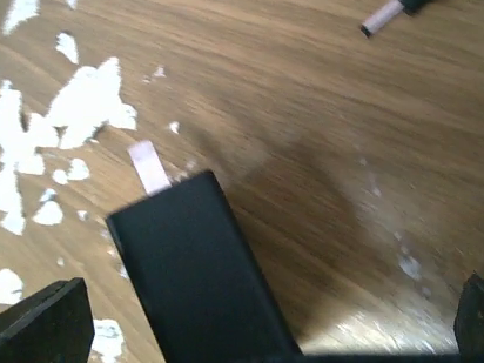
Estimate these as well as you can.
Operator: Is the gripper to the left of the black rectangular adapter plug located at (203,294) in the image?
Options: No | Yes
Robot: No
